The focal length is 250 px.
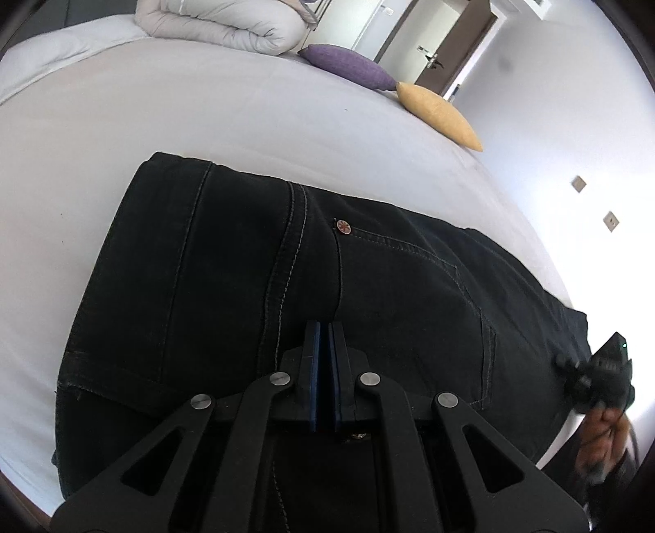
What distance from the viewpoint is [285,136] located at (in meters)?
0.297

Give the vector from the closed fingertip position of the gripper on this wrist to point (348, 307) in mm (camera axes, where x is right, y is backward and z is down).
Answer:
(16, -18, -12)

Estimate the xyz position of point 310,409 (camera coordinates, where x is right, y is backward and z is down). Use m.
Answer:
(-0.003, -0.069, 0.043)

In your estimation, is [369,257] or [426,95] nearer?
[369,257]

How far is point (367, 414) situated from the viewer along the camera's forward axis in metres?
0.067

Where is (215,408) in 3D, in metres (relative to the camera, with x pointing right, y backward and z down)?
(-0.033, -0.067, 0.044)

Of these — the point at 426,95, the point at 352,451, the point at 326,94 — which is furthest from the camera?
the point at 426,95

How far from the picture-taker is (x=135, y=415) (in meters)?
0.074

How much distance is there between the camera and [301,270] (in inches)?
5.74

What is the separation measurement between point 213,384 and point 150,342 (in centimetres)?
3.5

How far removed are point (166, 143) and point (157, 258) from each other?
0.159 m

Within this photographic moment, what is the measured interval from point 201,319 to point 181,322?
1.0 cm

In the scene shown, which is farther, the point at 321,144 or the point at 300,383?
the point at 321,144

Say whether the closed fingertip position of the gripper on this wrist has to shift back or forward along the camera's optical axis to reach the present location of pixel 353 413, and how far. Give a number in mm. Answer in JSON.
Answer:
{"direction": "back", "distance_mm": 62}

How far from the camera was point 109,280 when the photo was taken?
0.098m

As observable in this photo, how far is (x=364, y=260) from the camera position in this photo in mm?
173

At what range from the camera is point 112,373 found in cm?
7.7

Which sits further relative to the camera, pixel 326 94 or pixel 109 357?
pixel 326 94

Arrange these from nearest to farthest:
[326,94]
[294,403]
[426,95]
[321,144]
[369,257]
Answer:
[294,403]
[369,257]
[321,144]
[326,94]
[426,95]

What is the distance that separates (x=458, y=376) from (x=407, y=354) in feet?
0.177

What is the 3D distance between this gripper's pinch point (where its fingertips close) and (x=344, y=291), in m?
0.034

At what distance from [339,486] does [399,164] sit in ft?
1.448

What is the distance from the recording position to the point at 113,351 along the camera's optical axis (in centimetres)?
8.2

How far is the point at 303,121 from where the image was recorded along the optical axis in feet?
1.143

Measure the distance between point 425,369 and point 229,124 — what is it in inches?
12.79

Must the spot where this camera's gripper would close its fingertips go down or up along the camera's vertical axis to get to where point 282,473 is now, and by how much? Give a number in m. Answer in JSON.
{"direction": "down", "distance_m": 0.056}

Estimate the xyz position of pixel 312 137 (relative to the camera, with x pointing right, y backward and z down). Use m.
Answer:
(-0.013, -0.326, -0.185)
